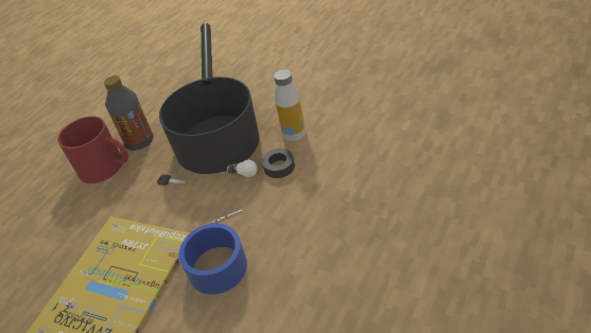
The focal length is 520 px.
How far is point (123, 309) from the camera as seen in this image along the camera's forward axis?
72.8cm

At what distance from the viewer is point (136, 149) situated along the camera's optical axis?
1.00 m

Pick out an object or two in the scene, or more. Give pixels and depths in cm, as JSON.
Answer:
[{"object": "bottle", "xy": [289, 106], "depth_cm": 89.5}, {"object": "book", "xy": [107, 296], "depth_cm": 74.7}, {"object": "bulb", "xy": [243, 169], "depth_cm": 88.0}]

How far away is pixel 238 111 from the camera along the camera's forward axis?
1.01 m

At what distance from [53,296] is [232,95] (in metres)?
0.47

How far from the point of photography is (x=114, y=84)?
0.91 metres

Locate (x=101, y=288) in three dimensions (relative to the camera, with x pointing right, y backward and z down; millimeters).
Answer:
(-291, -758, 183)

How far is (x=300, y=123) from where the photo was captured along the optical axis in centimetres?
93.2

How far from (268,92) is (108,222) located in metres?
0.42

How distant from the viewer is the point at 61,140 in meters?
0.92

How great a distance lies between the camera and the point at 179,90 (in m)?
0.96

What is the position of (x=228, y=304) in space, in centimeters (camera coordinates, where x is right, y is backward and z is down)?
(-9.4, -72.3, 19.3)

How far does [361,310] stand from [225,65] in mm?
686

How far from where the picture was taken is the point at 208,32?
1.05 metres

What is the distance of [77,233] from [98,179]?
0.12m
